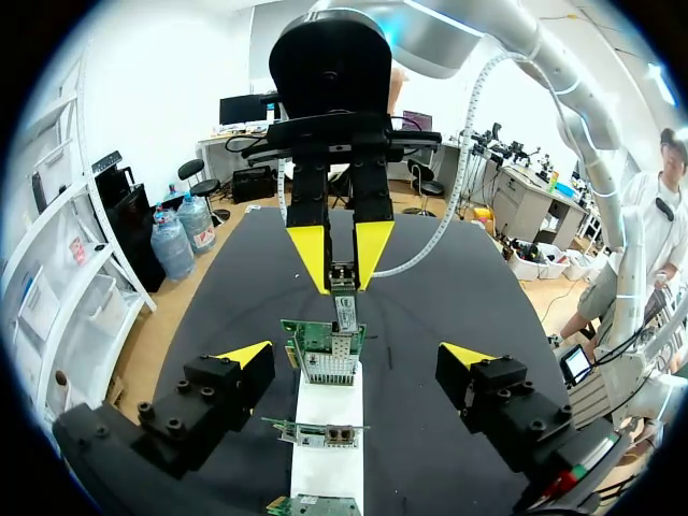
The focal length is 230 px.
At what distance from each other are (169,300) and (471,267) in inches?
66.41

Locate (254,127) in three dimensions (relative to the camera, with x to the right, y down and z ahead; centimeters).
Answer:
(-110.6, -149.8, 199.6)

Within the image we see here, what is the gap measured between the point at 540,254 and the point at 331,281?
2126 mm

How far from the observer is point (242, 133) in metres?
1.863

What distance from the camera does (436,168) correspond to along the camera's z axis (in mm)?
2474

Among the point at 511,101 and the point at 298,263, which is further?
the point at 511,101

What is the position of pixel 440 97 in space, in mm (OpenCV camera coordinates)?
(1061, -2050, 2098)

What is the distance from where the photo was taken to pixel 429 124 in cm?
212.7

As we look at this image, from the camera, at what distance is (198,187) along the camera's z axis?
162.7cm

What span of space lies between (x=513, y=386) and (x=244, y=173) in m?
2.794

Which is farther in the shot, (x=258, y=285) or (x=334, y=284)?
(x=258, y=285)

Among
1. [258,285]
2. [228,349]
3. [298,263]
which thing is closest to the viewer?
[228,349]

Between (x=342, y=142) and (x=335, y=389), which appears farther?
(x=335, y=389)

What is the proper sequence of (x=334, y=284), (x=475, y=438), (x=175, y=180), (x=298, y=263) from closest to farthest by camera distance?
1. (x=334, y=284)
2. (x=475, y=438)
3. (x=298, y=263)
4. (x=175, y=180)

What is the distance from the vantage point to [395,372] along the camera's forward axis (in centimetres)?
28.0

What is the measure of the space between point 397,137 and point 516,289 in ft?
1.516

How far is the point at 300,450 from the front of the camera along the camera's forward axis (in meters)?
0.181

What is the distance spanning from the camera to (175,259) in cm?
119.7

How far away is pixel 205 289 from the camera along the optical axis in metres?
0.353

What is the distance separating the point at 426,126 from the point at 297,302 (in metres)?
2.563

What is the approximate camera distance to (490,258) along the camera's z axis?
1.617 feet

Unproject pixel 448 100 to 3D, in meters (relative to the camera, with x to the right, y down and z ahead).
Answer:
(1.176, -2.026, 2.103)

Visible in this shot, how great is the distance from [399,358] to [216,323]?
288 millimetres
